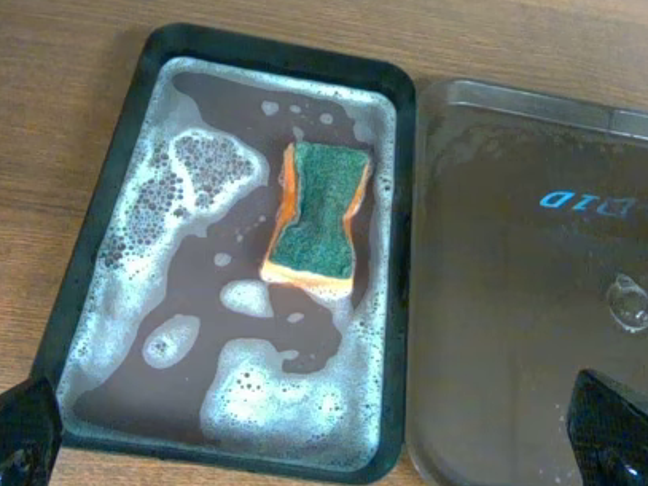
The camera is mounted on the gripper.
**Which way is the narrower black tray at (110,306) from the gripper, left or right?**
left

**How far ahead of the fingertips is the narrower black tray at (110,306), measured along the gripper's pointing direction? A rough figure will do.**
about 17 cm

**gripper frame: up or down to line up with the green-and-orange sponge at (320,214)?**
down

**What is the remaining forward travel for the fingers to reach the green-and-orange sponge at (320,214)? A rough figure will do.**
about 22 cm

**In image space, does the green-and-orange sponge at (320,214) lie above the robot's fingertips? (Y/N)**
Y

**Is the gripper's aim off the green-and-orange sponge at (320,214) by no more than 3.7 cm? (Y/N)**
N

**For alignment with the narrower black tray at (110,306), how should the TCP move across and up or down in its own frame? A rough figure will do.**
left 12 cm and down 10 cm

